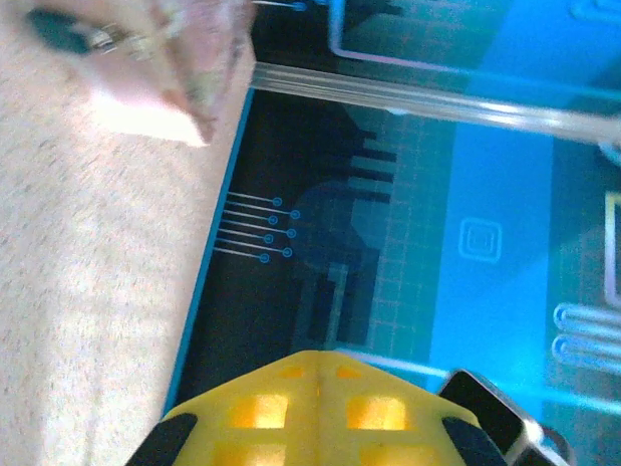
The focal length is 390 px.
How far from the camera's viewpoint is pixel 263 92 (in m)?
0.81

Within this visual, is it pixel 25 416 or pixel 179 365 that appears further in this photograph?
pixel 179 365

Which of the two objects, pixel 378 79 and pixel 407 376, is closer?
pixel 407 376

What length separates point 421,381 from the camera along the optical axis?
0.66 meters

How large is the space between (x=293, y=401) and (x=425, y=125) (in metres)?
0.78

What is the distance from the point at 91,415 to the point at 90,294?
0.442 feet

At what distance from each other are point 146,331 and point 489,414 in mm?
420

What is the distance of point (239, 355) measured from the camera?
0.68 meters

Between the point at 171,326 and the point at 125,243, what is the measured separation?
0.686 ft

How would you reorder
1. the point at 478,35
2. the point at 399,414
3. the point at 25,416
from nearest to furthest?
the point at 399,414 → the point at 25,416 → the point at 478,35

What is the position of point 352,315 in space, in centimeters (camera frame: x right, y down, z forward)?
(7.4, 14.6, 69.0)

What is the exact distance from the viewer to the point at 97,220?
345 mm

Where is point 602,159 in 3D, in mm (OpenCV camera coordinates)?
(566, -143, 744)

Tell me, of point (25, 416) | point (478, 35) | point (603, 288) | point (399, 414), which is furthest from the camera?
point (603, 288)

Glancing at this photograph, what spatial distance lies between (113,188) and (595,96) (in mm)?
797

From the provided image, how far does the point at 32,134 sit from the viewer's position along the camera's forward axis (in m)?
0.26

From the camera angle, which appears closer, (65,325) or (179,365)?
(65,325)

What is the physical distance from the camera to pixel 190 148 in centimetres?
51.6

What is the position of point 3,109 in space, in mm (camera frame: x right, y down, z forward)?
(-185, -74, 233)

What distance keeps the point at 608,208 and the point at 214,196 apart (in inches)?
28.43

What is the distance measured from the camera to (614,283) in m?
0.69

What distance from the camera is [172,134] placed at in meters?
0.33

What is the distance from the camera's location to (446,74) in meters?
0.71
